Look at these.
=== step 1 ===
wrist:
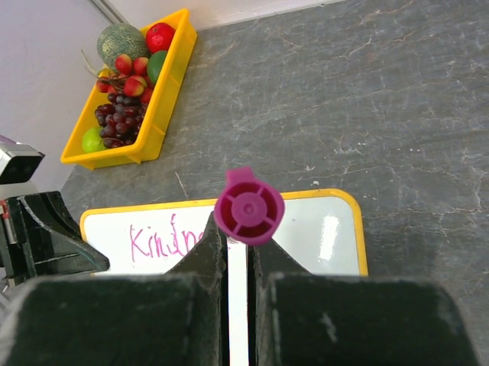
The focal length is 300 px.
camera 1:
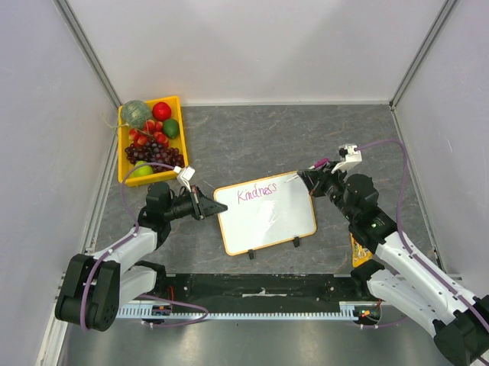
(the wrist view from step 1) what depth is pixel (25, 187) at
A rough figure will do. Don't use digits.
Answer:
thirty-five centimetres
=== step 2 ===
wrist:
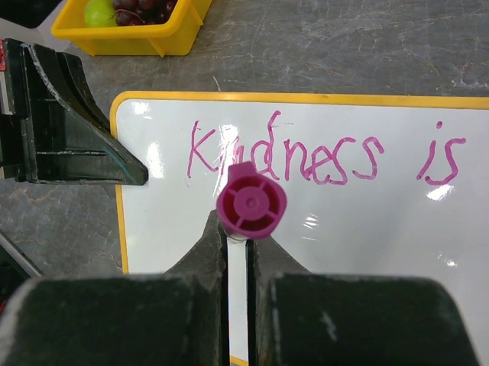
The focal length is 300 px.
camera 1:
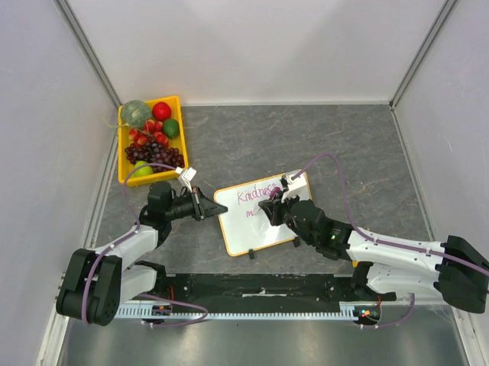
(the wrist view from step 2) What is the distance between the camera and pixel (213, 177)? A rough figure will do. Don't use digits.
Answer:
twenty-one centimetres
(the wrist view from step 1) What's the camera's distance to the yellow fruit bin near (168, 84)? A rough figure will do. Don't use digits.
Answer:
fifty-nine centimetres
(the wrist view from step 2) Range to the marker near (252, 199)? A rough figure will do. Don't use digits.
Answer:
eight centimetres
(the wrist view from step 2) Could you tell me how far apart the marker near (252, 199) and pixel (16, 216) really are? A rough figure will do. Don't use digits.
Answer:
forty-eight centimetres
